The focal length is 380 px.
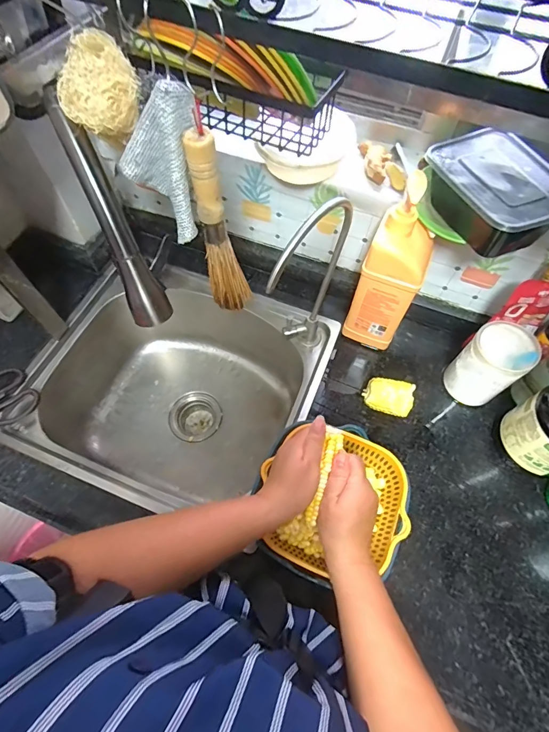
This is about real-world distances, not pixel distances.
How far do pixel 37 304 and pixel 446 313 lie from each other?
2.250ft

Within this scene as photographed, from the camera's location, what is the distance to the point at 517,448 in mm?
532

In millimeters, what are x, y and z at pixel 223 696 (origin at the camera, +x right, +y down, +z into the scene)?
(-28, 182, 208)

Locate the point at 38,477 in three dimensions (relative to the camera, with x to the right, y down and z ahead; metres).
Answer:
(-0.340, 0.161, 0.545)

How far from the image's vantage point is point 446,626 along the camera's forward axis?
0.474 meters

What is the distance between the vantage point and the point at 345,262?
2.182ft

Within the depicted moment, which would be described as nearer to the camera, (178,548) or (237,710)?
(237,710)

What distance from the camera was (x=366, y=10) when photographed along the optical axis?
29.8 cm

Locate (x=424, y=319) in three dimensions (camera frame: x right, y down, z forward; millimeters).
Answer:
(268, -84, 680)

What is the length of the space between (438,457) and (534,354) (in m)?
0.199

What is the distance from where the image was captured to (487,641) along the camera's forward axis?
467mm

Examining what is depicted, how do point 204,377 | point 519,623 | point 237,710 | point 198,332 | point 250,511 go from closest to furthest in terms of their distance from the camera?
point 237,710 < point 250,511 < point 519,623 < point 204,377 < point 198,332

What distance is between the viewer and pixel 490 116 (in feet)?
1.697

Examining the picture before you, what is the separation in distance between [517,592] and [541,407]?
24.4cm

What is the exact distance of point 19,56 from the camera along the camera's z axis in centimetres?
42.9

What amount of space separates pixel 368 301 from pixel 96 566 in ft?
1.534

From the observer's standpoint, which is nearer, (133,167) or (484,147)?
(133,167)

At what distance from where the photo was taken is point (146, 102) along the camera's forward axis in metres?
0.341

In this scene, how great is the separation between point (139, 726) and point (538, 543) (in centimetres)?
55.6

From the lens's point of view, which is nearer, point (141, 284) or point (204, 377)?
point (141, 284)

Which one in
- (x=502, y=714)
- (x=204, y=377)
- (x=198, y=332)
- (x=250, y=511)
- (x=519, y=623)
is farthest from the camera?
(x=198, y=332)

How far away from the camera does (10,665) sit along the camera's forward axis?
0.597 ft

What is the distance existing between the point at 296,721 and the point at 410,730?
13.9cm
